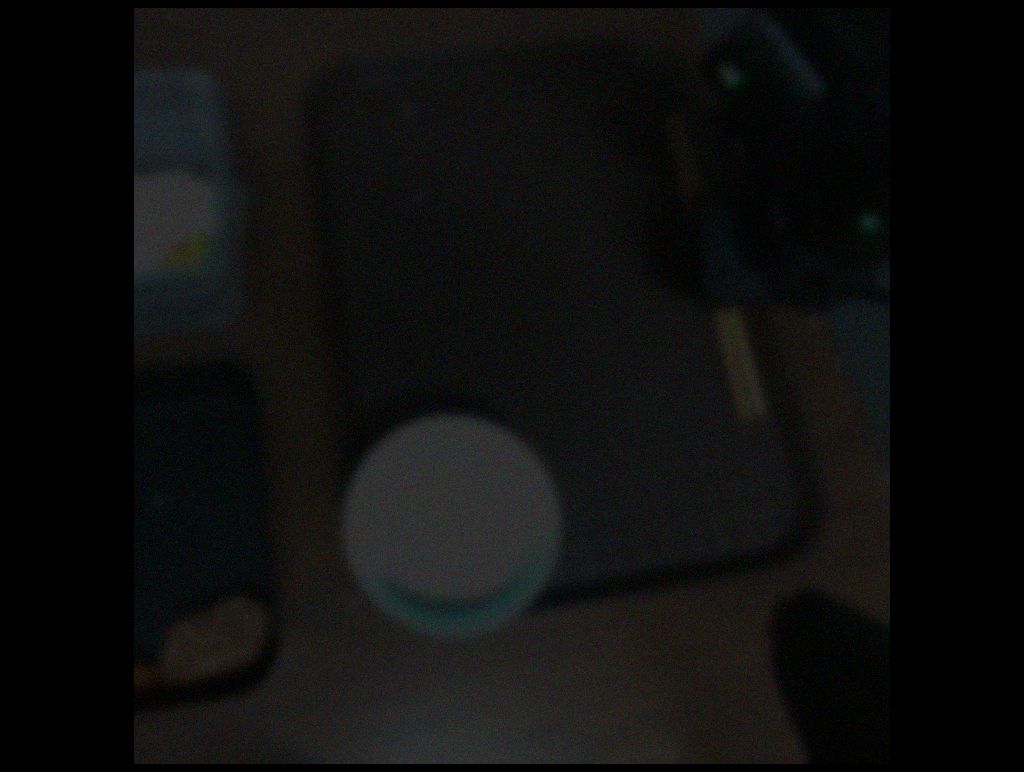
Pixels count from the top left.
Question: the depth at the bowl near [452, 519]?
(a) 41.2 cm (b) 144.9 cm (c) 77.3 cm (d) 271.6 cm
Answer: a

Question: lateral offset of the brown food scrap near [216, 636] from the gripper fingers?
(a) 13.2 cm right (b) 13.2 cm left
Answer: b

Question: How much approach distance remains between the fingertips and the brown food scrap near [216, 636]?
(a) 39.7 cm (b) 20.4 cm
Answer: b

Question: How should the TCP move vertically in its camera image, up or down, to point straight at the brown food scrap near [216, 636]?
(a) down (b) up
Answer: a

